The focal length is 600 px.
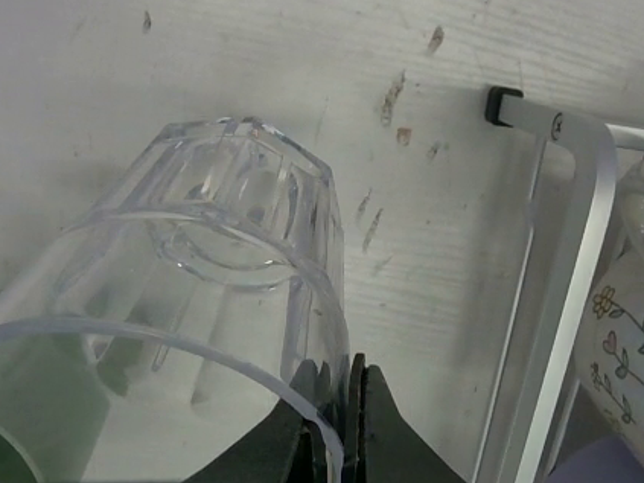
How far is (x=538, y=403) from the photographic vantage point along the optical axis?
0.542 feet

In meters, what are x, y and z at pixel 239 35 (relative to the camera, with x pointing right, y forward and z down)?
(-0.030, 0.224, -0.075)

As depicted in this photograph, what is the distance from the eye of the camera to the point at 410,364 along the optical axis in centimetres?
26.9

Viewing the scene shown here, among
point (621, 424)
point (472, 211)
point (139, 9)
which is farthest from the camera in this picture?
point (472, 211)

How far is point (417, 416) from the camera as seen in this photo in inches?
10.93

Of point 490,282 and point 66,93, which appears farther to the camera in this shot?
point 490,282

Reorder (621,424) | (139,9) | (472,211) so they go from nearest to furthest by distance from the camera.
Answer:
(621,424) < (139,9) < (472,211)

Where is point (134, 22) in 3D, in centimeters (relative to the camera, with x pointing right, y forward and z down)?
(-6.6, 22.3, -7.8)

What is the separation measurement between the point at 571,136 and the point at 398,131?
8.5 cm

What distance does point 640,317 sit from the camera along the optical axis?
17.5 centimetres

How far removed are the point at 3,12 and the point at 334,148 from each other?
0.411ft

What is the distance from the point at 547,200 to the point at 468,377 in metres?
0.089

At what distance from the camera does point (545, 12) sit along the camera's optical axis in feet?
0.720

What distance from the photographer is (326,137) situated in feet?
0.774

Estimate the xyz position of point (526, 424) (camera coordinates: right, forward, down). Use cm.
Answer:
(6.1, 17.1, 5.5)

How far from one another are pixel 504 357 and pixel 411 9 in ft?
0.505

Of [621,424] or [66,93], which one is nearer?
[621,424]

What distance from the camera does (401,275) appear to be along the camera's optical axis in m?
0.254

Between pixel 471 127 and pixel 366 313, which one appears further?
pixel 366 313

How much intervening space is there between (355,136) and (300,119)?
0.072 ft

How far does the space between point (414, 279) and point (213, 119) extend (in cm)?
10.5

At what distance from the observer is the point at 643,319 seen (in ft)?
0.571

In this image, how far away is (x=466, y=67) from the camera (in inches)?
8.93
